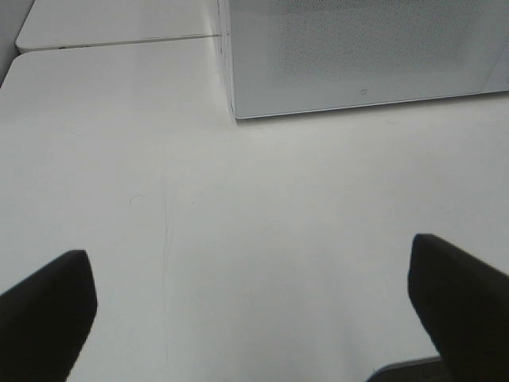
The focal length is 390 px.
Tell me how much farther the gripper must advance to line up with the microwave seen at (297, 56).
37.4 centimeters
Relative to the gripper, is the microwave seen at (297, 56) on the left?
Nope
